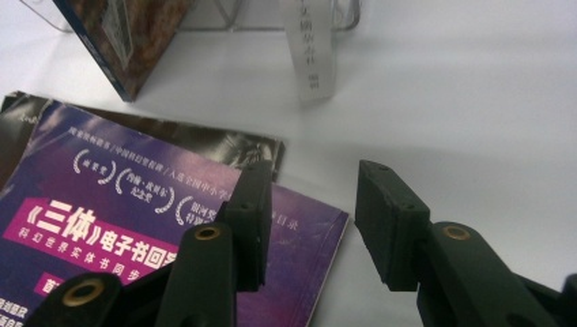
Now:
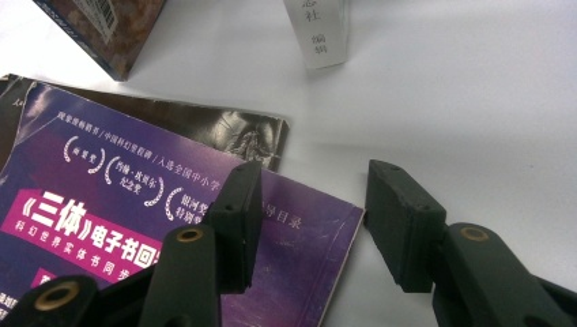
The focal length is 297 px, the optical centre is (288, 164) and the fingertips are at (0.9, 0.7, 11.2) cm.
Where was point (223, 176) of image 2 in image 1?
[231, 185]
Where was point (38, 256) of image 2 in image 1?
[43, 261]
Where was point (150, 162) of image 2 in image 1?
[161, 174]
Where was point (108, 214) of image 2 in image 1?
[118, 220]
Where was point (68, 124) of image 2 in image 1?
[79, 139]
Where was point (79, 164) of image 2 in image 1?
[89, 175]
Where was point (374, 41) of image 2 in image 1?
[356, 81]
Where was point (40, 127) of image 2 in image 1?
[50, 140]
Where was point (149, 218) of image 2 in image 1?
[159, 223]
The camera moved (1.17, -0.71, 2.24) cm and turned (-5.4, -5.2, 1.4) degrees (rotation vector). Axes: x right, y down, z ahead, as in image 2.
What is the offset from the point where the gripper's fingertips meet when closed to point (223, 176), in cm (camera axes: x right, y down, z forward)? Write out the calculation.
Match in image 1: (231, 185)
Lens distortion: small
Without the rotation = (231, 185) rotated by (5.4, 5.2, -1.4) degrees = (259, 158)
Shift in x = 259 - 223 = 36 px
Pixels from centre = 259 - 288 = -29 px
Depth = (focal length * move right - pixels from centre * move ahead) / shift = (297 * 1.17 - (-29) * 2.24) / 36 = (347.49 - (-64.96)) / 36 = 412.45 / 36 = 11.5 cm
Right of the camera = (x - centre x) * depth / focal length = (223 - 288) * 11.5 / 297 = -2.5 cm
Down from the camera = (y - centre y) * depth / focal length = (176 - 164) * 11.5 / 297 = 0.5 cm
Offset = (right, down, depth) - fingertips = (-2.5, 0.5, 11.5) - (0.9, 0.7, 11.2) = (-3.4, -0.2, 0.3) cm
Between the fingers? maybe
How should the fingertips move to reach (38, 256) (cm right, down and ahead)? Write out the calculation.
Match in image 1: (43, 261)
Lens distortion: small
Without the rotation = (43, 261) rotated by (5.4, 5.2, -1.4) degrees = (92, 231)
Shift in x = 92 - 38 = 54 px
Pixels from centre = 92 - 288 = -196 px
Depth = (focal length * move right - pixels from centre * move ahead) / shift = (297 * 1.17 - (-196) * 2.24) / 54 = (347.49 - (-439.04)) / 54 = 786.53 / 54 = 14.6 cm
Right of the camera = (x - centre x) * depth / focal length = (38 - 288) * 14.6 / 297 = -12.3 cm
Down from the camera = (y - centre y) * depth / focal length = (256 - 164) * 14.6 / 297 = 4.5 cm
Offset = (right, down, depth) - fingertips = (-12.3, 4.5, 14.6) - (0.9, 0.7, 11.2) = (-13.2, 3.8, 3.4) cm
Between the fingers? no
